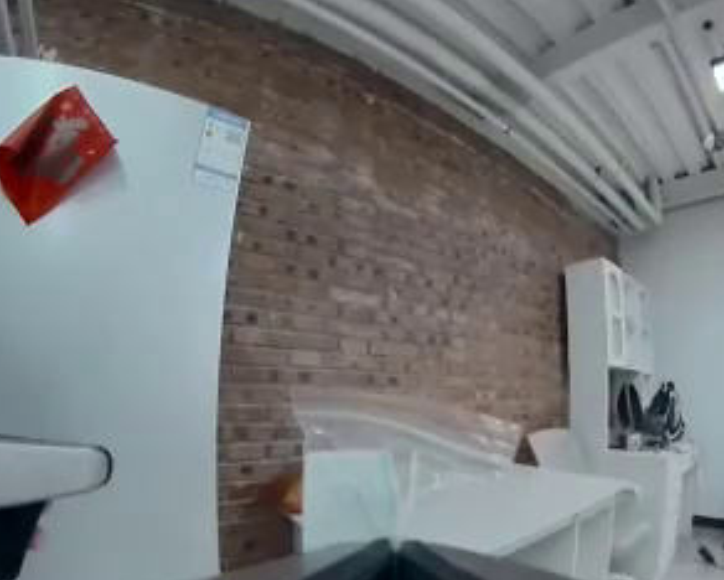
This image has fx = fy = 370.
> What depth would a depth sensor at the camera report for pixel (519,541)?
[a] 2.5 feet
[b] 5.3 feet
a
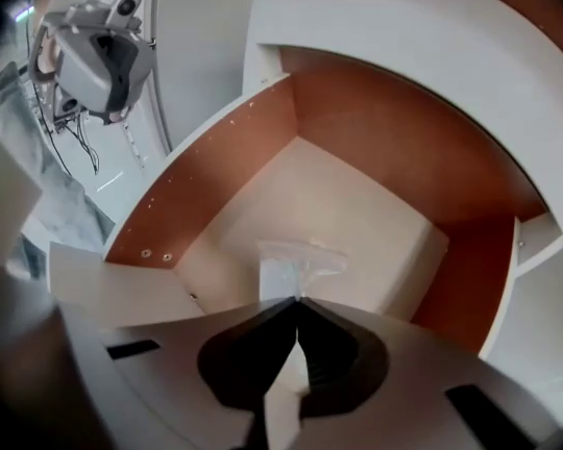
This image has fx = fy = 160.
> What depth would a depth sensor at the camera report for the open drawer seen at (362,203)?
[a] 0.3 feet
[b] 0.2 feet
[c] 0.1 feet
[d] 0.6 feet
d
